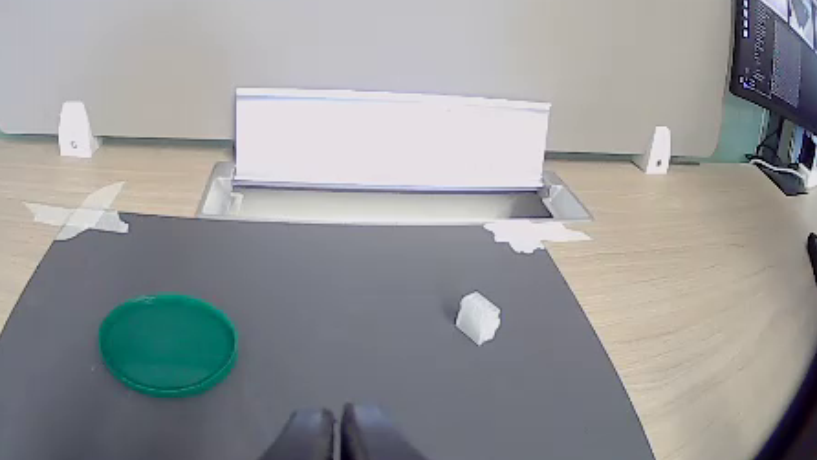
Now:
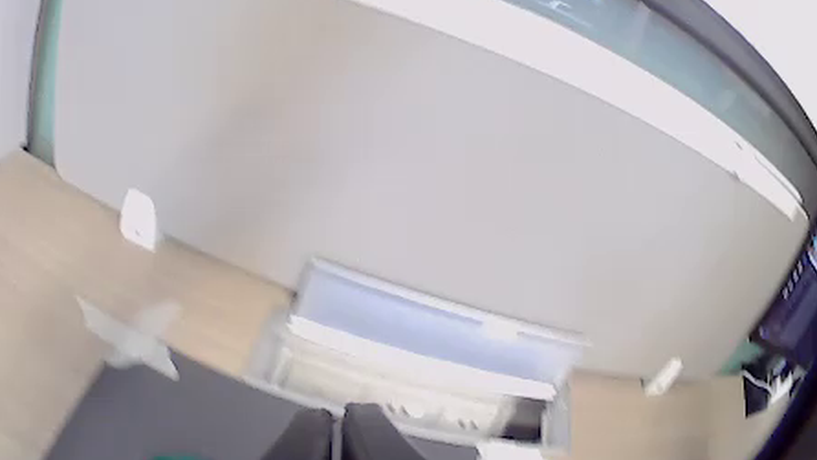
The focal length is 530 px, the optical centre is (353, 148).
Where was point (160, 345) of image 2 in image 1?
[108, 212]
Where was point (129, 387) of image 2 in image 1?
[79, 251]
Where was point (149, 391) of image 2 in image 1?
[100, 249]
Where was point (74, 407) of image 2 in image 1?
[23, 288]
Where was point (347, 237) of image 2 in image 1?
[262, 54]
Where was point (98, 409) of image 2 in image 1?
[48, 281]
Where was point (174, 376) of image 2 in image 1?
[125, 230]
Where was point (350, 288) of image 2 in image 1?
[281, 105]
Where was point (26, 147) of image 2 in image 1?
out of view
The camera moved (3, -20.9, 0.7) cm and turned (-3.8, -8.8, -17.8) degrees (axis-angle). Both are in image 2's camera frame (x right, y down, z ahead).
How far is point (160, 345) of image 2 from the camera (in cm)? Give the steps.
Match in image 1: (108, 212)
Lens distortion: too large to triangulate
Depth ≈ 41.0 cm
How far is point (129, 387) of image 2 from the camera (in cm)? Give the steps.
Match in image 1: (79, 251)
Lens distortion: too large to triangulate
Depth ≈ 35.3 cm
